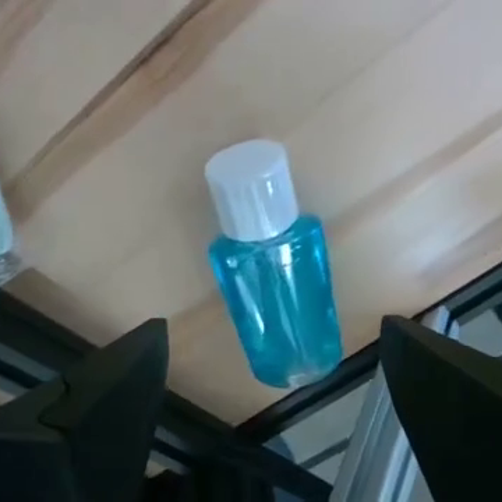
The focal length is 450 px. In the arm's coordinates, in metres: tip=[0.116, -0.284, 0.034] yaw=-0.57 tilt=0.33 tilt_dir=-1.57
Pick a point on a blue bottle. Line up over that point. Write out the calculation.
Blue bottle: pixel (269, 286)
Where the gripper would land: (256, 267)
Offset right in the image ≈ 0.004 m
Offset up in the image ≈ -0.007 m
Image right, in the arm's axes = (cos(yaw), sin(yaw)) = (cos(-0.57), sin(-0.57)) = (0.842, -0.540)
Image up, in the arm's axes = (-sin(yaw), cos(yaw)) = (0.540, 0.842)
Move = offset right * image right + offset up * image up = 0.004 * (0.842, -0.540) + (-0.007) * (0.540, 0.842) = (0.000, -0.008) m
Goal = tip + move = (0.116, -0.284) + (0.000, -0.008) = (0.116, -0.292) m
Length of the move = sqrt(0.000^2 + (-0.008)^2) = 0.008 m
Lined up to begin with (within 0.02 m)? 0.008 < 0.02, so yes
